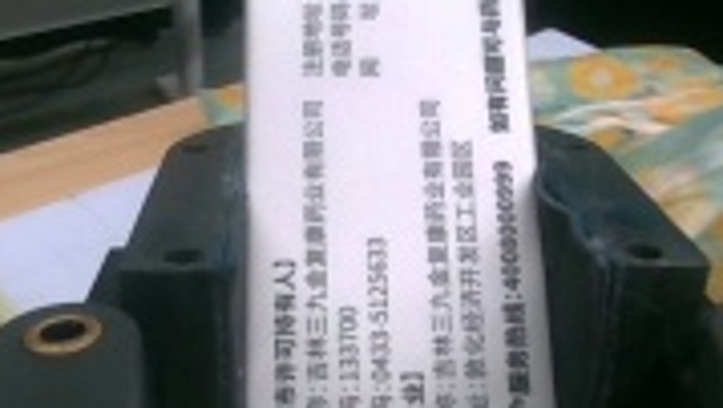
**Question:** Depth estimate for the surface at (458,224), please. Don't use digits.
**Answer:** Ten centimetres

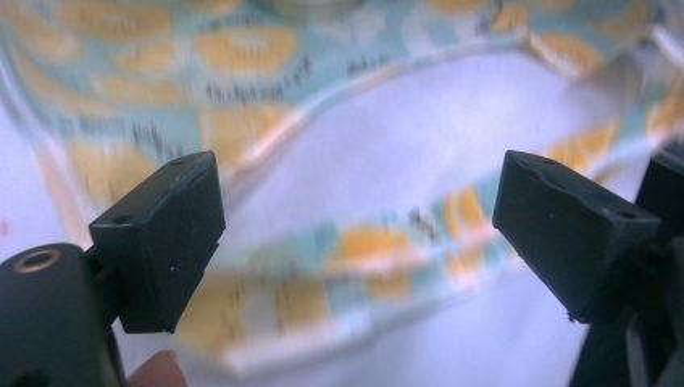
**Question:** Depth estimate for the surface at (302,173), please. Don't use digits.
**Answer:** Fourteen centimetres

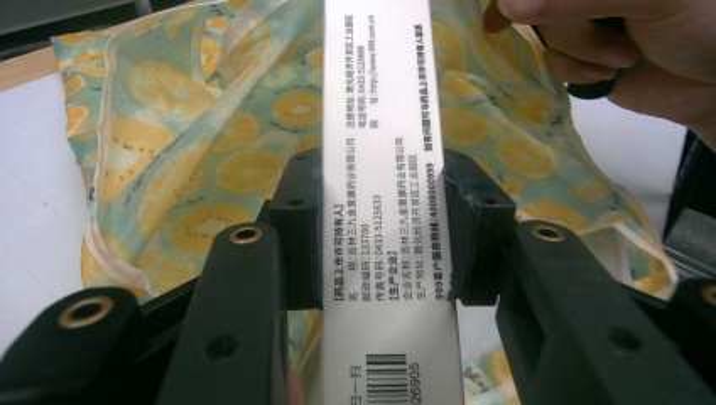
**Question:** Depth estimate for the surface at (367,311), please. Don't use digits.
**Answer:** Nine centimetres

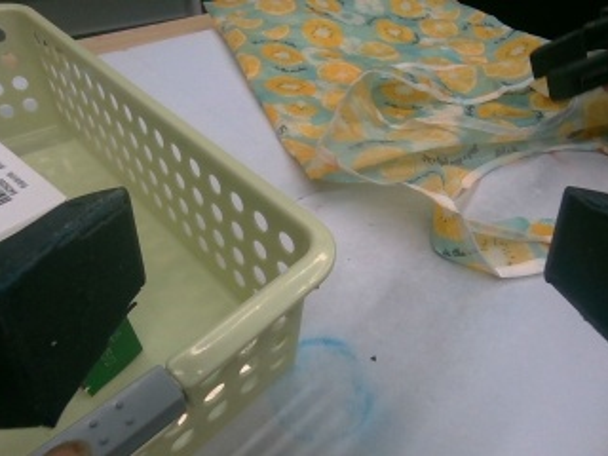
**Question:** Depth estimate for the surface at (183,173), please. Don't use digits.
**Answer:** Nineteen centimetres

